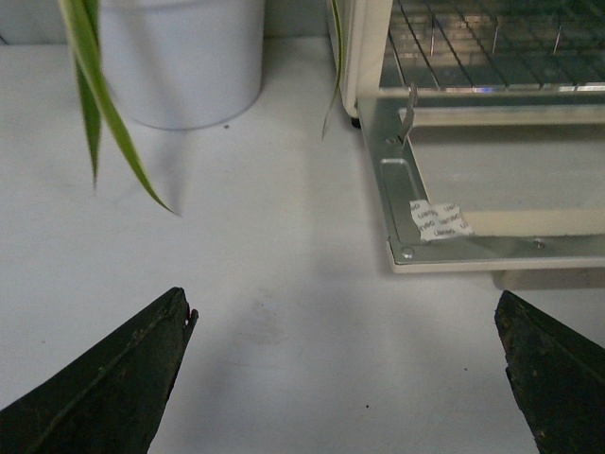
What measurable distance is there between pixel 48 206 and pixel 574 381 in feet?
1.04

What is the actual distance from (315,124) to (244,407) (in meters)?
0.24

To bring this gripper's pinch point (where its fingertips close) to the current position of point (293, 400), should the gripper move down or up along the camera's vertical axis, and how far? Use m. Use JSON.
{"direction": "down", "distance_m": 0.065}

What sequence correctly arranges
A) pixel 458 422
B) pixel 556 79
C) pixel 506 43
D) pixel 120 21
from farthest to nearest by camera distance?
pixel 506 43 > pixel 556 79 > pixel 120 21 > pixel 458 422

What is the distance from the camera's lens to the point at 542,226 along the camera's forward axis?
8.18 inches

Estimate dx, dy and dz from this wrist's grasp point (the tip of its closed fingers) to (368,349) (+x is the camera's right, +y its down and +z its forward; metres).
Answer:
(0.026, 0.045, 0.103)

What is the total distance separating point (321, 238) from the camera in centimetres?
25.5

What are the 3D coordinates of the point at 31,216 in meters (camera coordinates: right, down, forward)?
(-0.195, -0.012, 0.270)

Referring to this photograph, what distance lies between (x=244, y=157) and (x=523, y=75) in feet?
0.73

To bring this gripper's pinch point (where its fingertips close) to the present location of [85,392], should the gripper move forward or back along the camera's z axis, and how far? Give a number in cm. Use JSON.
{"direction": "back", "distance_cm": 3.8}

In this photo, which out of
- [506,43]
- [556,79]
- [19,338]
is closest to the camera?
[19,338]

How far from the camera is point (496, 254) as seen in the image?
0.19 metres

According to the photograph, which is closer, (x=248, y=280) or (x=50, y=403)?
(x=50, y=403)

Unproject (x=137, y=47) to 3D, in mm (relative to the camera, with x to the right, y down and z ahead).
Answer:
(-117, -131, 266)

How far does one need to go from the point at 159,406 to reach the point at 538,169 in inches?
12.52

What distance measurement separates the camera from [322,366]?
0.20 metres

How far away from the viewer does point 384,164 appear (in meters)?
0.24

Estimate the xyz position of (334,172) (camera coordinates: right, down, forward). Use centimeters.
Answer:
(2.5, -4.7, 29.9)

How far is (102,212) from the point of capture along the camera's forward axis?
0.27 meters

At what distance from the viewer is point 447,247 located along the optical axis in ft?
0.65

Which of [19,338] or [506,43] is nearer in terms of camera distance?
[19,338]

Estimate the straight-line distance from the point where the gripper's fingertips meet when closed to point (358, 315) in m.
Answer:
0.12

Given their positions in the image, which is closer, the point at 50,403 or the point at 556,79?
the point at 50,403

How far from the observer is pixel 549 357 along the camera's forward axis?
80mm

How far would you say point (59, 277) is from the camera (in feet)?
0.77

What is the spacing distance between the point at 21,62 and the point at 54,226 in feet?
0.93

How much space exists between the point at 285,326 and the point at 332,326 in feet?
0.09
